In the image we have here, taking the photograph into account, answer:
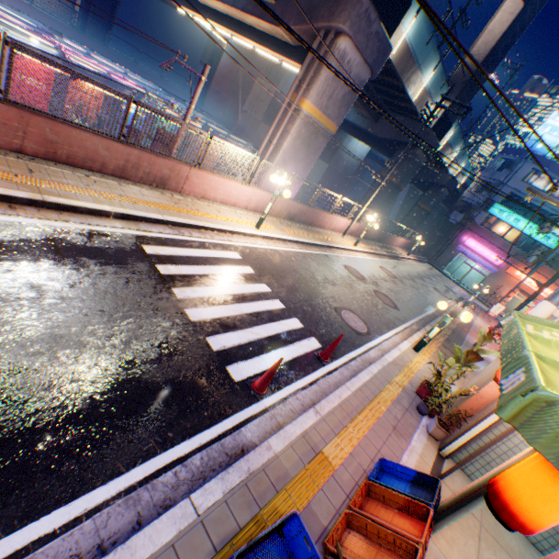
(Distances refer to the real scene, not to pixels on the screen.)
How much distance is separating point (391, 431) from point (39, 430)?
19.5 feet

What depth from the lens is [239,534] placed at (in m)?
3.21

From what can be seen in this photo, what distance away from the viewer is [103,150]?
787 centimetres

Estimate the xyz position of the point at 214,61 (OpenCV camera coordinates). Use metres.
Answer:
(-8.60, -28.60, 38.58)

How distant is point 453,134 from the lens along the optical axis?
90.6ft

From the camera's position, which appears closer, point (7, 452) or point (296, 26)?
point (7, 452)

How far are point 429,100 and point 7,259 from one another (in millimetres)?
25427

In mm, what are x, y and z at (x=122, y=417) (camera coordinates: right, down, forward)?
(-2013, 1764, 3735)

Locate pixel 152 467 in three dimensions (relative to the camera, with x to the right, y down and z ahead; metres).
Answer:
(-1.51, 2.24, 3.47)

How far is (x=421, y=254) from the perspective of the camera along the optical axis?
41.0 m

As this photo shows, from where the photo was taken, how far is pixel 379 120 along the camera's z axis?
24591mm

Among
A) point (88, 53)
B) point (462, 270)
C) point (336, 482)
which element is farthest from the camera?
point (462, 270)

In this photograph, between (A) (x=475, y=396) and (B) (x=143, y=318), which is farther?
(A) (x=475, y=396)

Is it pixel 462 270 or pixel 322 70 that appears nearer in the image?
pixel 322 70

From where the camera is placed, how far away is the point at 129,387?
4.09 meters

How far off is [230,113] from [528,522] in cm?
3397

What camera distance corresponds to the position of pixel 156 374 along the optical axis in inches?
176

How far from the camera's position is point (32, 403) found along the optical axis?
333 cm

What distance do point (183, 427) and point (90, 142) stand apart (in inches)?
295

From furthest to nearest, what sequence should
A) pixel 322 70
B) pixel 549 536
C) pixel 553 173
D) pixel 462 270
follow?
pixel 462 270 → pixel 553 173 → pixel 322 70 → pixel 549 536

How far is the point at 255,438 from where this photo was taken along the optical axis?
4.51m

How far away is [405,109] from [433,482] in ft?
83.7

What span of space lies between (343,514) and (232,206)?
10.8 m
